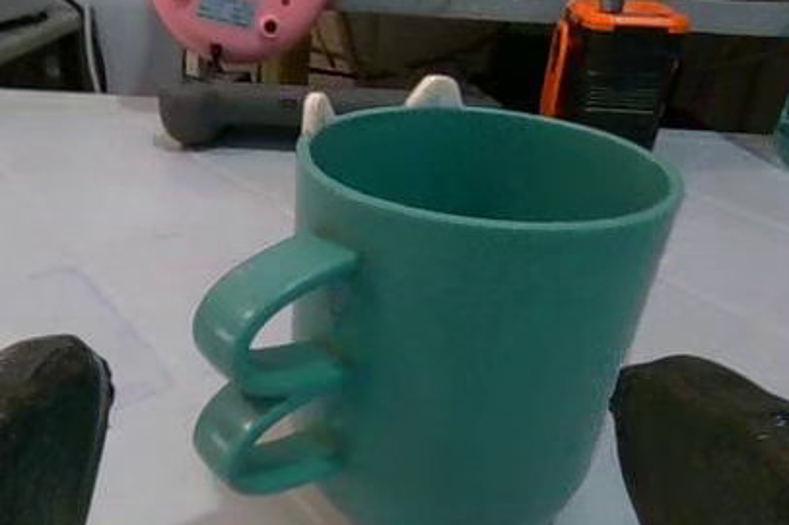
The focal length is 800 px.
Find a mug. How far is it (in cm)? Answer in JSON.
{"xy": [486, 319], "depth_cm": 15.3}
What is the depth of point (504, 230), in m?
0.143
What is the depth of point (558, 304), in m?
0.152
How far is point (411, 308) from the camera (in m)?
0.156
